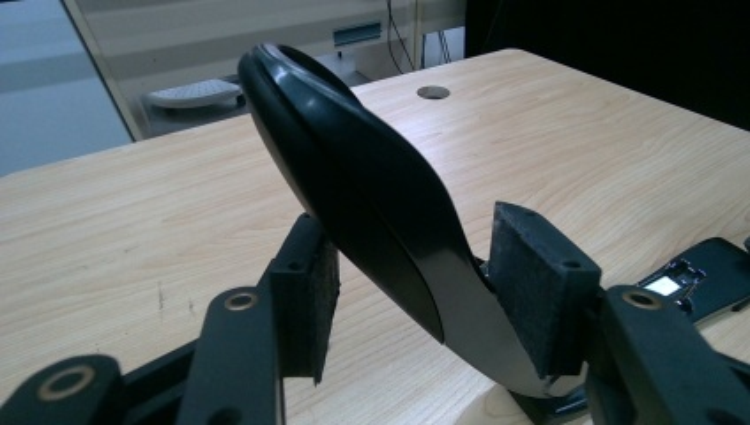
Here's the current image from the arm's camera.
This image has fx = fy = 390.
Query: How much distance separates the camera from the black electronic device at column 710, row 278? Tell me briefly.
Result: The camera is 0.277 meters from the black electronic device at column 710, row 278.
